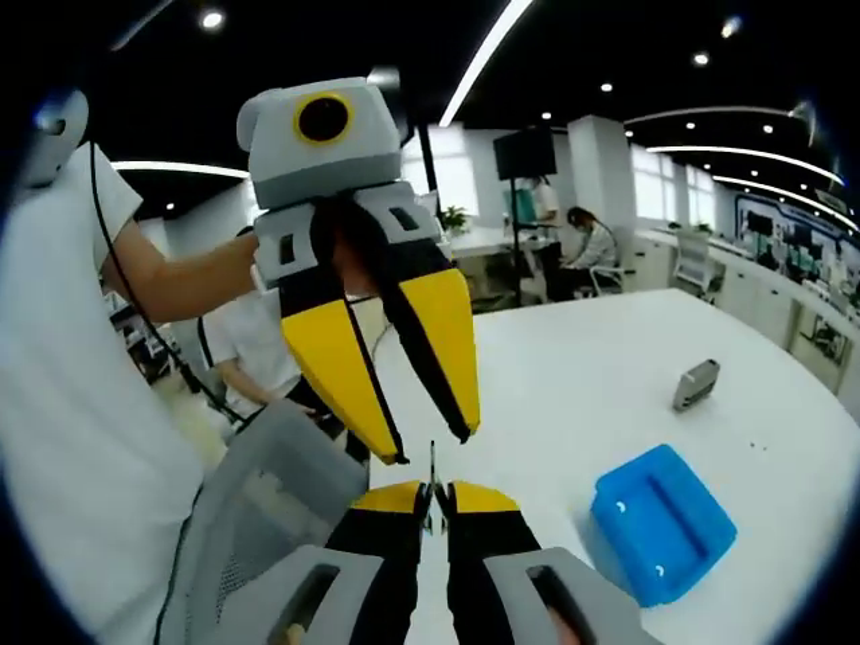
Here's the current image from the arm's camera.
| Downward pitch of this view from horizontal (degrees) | 22 deg |
